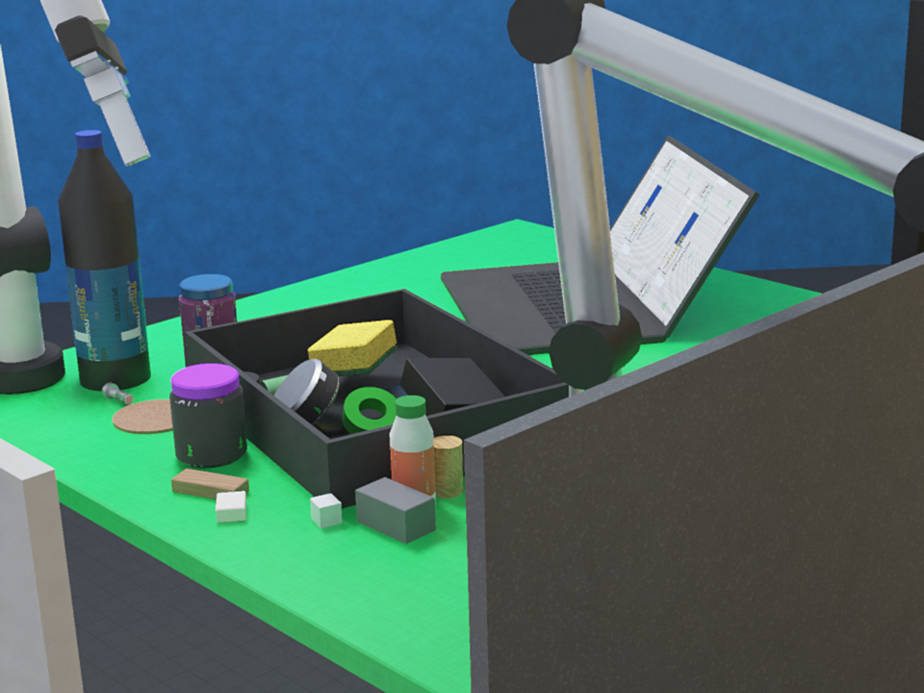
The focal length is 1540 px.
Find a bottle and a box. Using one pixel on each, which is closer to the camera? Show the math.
Bottle: at (103, 270), depth ≈ 183.2 cm
Box: at (396, 510), depth ≈ 148.0 cm
Comparison: 148.0 < 183.2
Closer to the camera: box
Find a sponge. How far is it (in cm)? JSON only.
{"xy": [355, 347], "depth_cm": 177.9}
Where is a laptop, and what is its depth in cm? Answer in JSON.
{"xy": [646, 250], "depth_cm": 215.2}
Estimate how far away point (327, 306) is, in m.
1.937
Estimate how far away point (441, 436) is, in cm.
158.7
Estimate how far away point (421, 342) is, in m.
1.967
